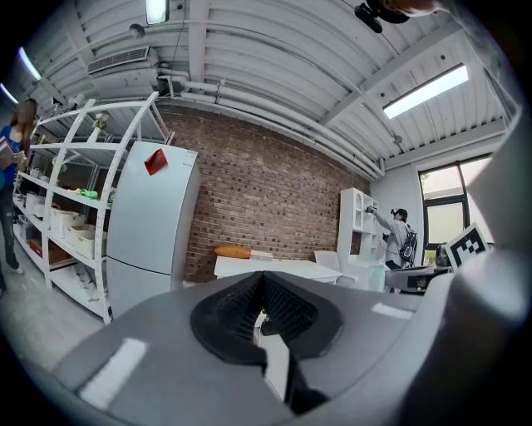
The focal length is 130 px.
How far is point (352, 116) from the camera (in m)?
1.525
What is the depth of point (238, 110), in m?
1.396
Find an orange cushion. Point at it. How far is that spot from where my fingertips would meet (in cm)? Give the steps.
Where the fingertips would meet: at (273, 269), depth ~ 11.0 cm
Orange cushion: at (237, 252), depth ~ 124.0 cm
Ahead = object depth - fingertip depth = 124.0 - 11.0 = 113.0 cm
Right of the fingertips ~ -28.7 cm
Down from the fingertips ~ 36.3 cm
Total distance = sqrt(ahead**2 + right**2 + down**2) = sqrt(113.0**2 + (-28.7)**2 + 36.3**2) = 122.1 cm
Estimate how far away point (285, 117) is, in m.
1.539
